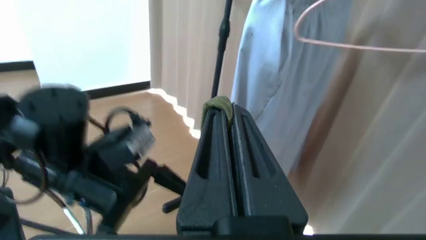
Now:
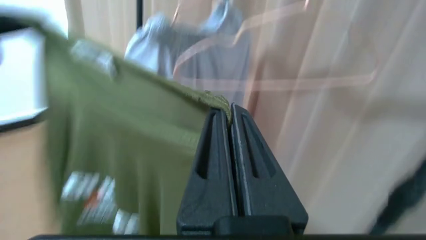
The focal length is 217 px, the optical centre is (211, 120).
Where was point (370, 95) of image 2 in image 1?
out of view
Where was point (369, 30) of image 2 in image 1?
out of view
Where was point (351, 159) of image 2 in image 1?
out of view
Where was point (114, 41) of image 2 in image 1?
[196, 15]
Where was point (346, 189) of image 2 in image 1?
out of view
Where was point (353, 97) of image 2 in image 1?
out of view
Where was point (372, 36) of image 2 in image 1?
out of view
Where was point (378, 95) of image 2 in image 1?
out of view
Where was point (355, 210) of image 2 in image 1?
out of view
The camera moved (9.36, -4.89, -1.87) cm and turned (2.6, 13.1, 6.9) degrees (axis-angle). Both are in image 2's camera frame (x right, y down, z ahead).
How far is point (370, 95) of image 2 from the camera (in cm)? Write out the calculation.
In image 1: out of view, so can't triangulate
Depth ≈ 50.3 cm
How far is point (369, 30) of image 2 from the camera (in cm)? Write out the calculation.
In image 1: out of view, so can't triangulate
Depth ≈ 46.0 cm
